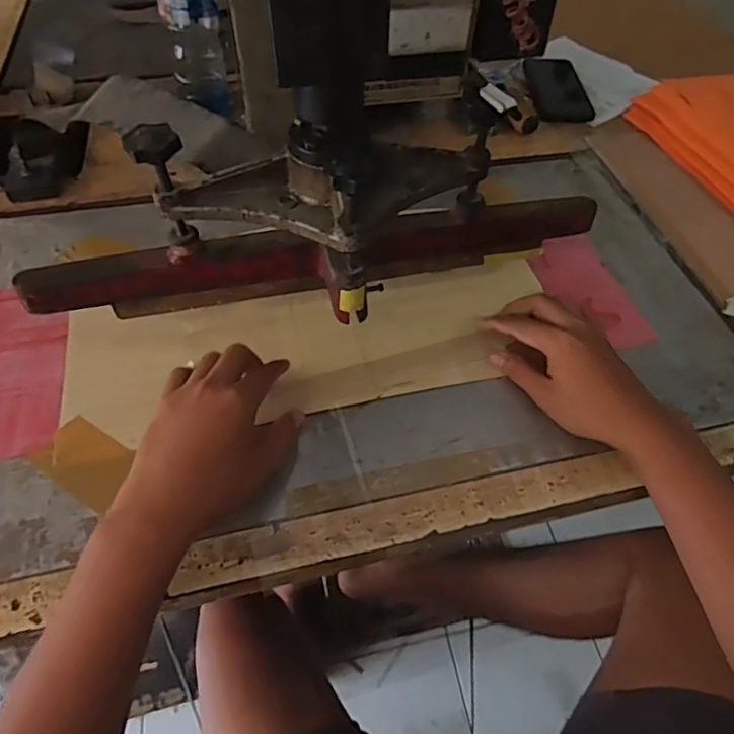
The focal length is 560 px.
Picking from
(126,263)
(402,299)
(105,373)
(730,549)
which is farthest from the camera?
(402,299)

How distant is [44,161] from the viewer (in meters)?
0.649

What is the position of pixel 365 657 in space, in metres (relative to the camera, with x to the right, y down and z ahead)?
(0.000, 0.589, 1.200)

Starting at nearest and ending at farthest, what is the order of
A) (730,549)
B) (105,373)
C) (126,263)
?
(730,549) < (126,263) < (105,373)

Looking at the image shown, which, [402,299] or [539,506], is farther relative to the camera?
[402,299]

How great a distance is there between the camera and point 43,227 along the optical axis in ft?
2.006

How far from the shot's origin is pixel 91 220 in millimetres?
622

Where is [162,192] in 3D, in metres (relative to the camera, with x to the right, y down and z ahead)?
(-0.145, -0.126, 0.402)

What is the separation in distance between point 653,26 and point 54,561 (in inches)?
48.56

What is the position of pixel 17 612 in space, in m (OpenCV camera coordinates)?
(-0.227, 0.159, 0.392)

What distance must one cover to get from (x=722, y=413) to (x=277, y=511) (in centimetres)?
38.9

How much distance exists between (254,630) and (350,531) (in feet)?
1.016

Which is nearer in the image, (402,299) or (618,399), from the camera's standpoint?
(618,399)

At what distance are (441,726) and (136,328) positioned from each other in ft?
3.377

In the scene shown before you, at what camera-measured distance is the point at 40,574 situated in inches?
15.92

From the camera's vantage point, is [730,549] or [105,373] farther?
[105,373]

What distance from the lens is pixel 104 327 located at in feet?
1.723

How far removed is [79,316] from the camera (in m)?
0.534

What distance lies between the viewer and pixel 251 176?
407 mm

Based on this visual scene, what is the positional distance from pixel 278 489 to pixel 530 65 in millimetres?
754

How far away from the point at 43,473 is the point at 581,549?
63.1 cm

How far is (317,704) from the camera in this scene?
25.21 inches

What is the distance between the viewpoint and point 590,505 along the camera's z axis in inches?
17.57
